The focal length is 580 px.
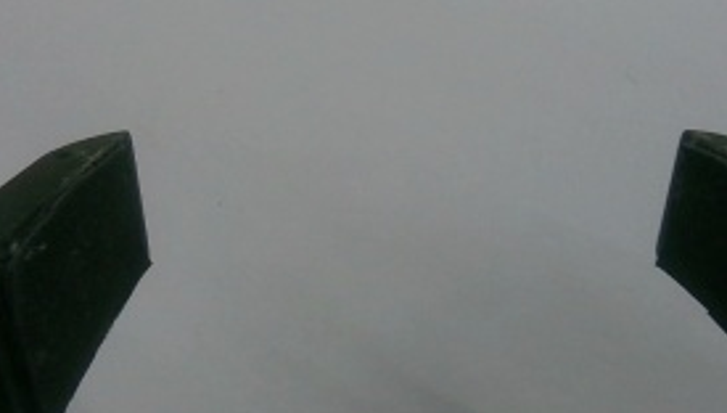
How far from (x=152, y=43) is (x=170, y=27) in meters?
0.014

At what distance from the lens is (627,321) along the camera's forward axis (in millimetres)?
154

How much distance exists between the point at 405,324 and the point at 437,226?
3.6 centimetres

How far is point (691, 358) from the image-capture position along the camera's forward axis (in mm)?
147

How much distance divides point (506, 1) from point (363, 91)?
0.341 feet

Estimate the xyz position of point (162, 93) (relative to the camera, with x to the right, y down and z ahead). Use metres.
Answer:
(-0.078, -0.044, 0.219)

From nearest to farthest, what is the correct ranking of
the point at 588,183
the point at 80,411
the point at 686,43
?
the point at 80,411, the point at 588,183, the point at 686,43

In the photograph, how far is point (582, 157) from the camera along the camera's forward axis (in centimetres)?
19.9

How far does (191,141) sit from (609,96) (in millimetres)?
160

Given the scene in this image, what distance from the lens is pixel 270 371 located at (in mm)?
143

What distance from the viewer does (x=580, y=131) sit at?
0.684 ft

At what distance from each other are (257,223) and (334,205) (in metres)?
0.024

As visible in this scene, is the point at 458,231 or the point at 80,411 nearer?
the point at 80,411

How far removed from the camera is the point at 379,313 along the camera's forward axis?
155mm

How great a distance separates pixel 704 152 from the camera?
0.085 meters

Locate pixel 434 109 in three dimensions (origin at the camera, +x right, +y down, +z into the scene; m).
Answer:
(0.027, -0.037, 0.215)

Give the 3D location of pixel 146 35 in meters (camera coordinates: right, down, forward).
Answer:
(-0.095, -0.075, 0.248)

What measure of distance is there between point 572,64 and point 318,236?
5.49 inches

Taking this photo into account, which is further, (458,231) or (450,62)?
(450,62)

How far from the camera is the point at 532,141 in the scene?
204 millimetres

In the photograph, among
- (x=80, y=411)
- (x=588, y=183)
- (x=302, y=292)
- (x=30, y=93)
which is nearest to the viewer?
(x=80, y=411)

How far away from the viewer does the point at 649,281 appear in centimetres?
16.3

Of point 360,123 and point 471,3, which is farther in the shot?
point 471,3
